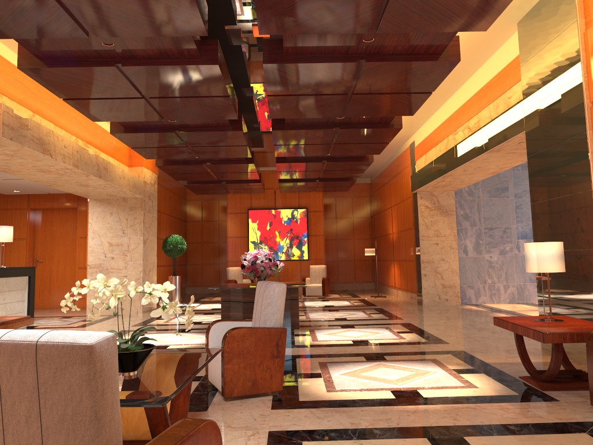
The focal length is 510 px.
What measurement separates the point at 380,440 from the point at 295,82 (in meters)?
4.18

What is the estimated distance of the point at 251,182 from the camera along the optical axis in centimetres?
1417

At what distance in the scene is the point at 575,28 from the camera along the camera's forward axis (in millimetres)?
5398

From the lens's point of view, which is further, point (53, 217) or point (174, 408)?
point (53, 217)

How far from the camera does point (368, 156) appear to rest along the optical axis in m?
11.4

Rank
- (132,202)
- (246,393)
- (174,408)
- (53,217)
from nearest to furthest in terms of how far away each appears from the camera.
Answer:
(174,408)
(246,393)
(132,202)
(53,217)

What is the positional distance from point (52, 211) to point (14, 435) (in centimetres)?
1372

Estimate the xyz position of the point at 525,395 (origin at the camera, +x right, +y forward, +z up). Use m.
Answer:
(1.90, 4.26, -1.60)

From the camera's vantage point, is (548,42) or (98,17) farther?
(548,42)

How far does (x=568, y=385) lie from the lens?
4453 mm

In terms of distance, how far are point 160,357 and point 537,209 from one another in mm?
4852

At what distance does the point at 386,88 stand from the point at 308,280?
10.5 m

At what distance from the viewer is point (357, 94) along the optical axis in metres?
6.71

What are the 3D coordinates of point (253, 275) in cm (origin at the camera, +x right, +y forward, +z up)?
(-73, 883, -127)

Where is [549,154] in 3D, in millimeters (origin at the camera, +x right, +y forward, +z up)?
(2950, 5989, 555)

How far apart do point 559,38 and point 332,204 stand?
13865mm

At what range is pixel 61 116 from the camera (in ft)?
28.6

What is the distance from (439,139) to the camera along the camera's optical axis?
10547 mm

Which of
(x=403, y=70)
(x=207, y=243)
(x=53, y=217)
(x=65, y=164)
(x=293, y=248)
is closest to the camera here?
(x=403, y=70)

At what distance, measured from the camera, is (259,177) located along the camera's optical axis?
46.6 feet

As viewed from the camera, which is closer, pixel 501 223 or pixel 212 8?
pixel 212 8

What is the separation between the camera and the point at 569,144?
18.2ft

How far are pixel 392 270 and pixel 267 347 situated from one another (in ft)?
37.5
